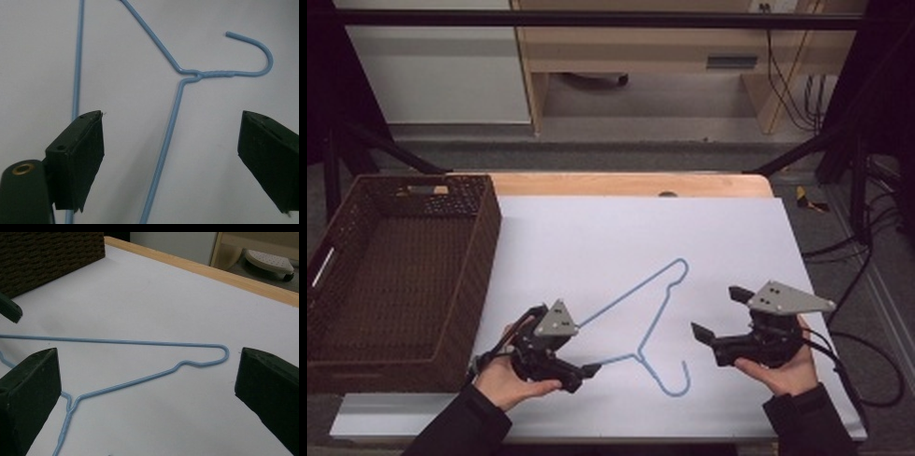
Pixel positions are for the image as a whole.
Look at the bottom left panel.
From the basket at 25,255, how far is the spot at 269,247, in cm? Approximately 132.4 centimeters.
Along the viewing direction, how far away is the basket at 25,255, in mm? Approximately 356 millimeters.
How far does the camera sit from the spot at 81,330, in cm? Approximately 31.7 centimeters.
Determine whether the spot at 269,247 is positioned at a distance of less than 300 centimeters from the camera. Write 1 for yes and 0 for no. 1
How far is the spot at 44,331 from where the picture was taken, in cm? Approximately 31.3 centimeters.
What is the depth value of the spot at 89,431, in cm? Approximately 20.8 centimeters.
